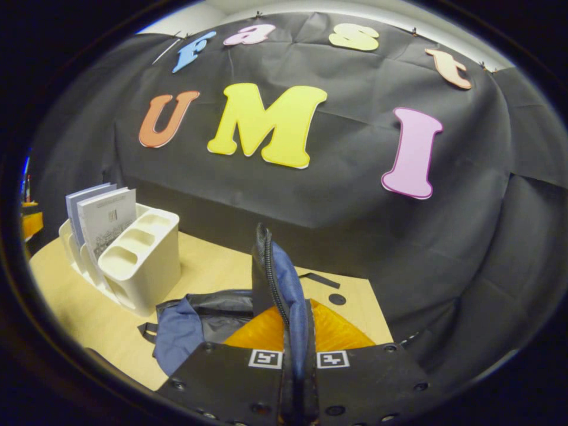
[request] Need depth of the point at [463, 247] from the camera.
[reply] It's about 0.428 metres away.
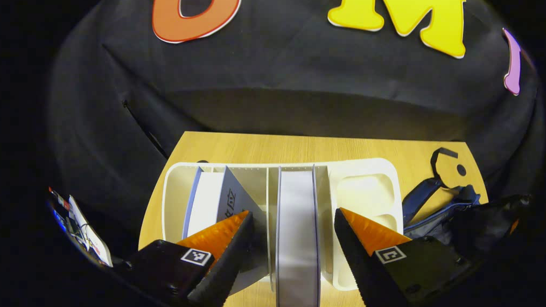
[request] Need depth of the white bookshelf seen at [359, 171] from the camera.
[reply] It's about 0.197 metres away.
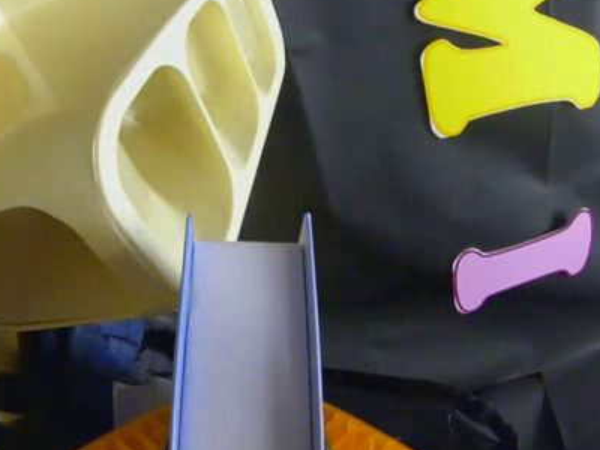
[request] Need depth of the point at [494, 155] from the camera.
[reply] It's about 0.649 metres away.
